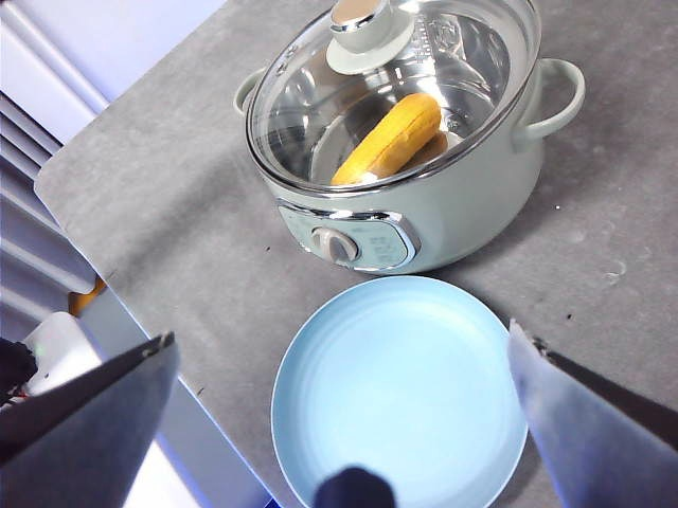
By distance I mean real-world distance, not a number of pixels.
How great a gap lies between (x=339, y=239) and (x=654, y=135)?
30.2 cm

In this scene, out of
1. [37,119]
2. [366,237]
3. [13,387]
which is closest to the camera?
[366,237]

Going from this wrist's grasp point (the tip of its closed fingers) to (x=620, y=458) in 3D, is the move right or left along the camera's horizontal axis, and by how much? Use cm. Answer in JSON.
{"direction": "right", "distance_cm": 5.1}

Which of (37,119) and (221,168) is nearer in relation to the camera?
(221,168)

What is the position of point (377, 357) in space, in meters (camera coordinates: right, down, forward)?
(0.025, 0.089, 0.404)

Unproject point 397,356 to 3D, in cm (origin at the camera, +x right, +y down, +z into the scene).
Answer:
(4.2, 8.7, 39.8)

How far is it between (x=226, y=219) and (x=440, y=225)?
0.970 ft

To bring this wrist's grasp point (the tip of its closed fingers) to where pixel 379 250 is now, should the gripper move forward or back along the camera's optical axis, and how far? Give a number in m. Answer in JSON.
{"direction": "forward", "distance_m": 0.239}

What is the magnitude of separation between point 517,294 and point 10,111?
1386 millimetres

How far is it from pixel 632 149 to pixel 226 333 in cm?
41.7

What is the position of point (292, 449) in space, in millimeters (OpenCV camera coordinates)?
(-43, 154, 375)

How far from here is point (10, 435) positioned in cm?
7.6

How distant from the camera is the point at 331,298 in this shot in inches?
18.01

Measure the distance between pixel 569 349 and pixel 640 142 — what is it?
0.209m

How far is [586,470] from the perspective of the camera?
99mm

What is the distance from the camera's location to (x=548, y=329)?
37.3 centimetres

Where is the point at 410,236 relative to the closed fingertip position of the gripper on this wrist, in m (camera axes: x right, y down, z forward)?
(0.047, -0.038, 0.225)

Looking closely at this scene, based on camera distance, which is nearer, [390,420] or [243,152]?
[390,420]

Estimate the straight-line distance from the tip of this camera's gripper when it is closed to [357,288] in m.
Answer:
0.290

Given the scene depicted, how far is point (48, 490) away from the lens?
8.0cm

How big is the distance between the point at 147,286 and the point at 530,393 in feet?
1.665

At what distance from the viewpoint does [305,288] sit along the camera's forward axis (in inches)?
18.64

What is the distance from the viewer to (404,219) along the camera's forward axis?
0.347m

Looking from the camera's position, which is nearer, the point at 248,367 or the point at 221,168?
the point at 248,367

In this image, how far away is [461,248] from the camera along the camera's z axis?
0.389m

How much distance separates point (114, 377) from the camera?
9.9cm

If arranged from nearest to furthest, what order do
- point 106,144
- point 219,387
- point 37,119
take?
point 219,387 → point 106,144 → point 37,119
